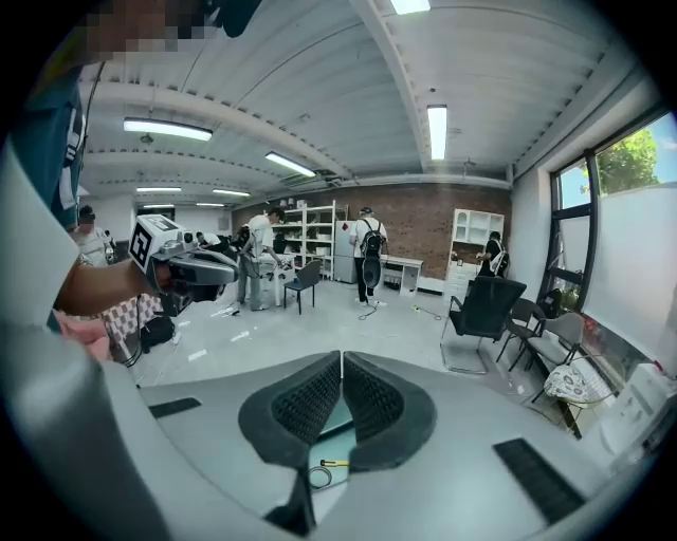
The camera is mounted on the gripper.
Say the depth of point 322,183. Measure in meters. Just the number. 4.470
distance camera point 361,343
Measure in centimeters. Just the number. 189.1
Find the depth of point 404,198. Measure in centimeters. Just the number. 375.1
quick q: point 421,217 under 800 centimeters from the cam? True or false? true
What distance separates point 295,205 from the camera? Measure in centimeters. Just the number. 510.4
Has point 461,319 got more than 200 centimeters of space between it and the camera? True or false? false
